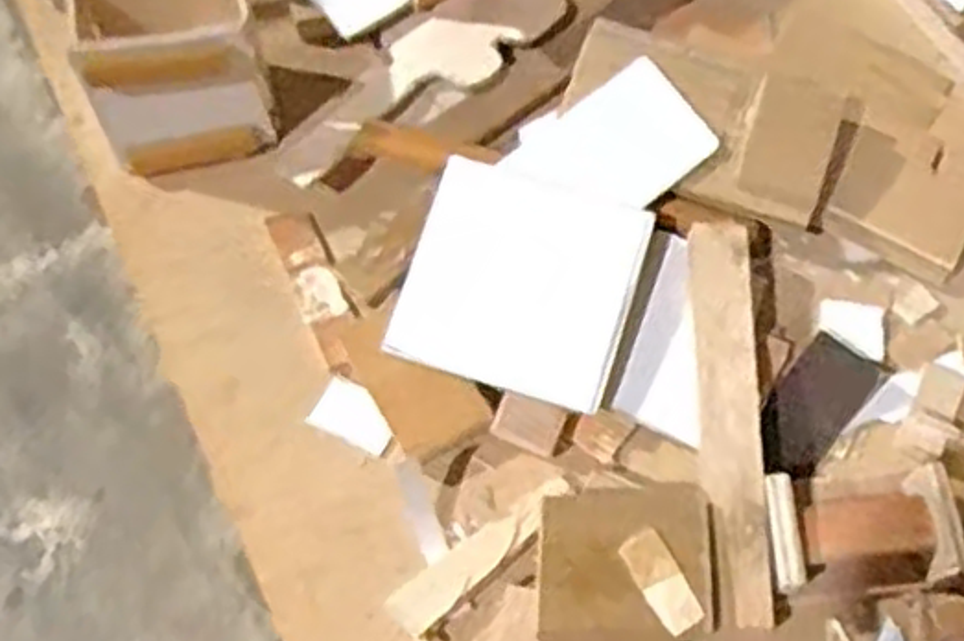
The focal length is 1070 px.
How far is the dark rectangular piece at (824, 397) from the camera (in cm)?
49.7
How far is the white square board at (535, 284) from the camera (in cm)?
49.2
